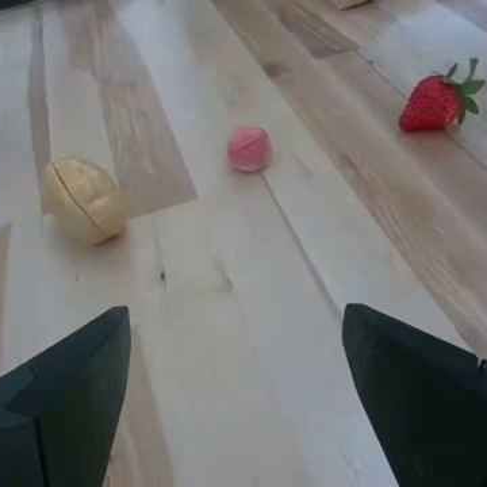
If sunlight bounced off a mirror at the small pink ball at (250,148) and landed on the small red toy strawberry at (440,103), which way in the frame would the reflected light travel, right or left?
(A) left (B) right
B
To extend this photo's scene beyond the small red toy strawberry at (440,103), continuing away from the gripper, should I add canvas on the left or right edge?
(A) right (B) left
A
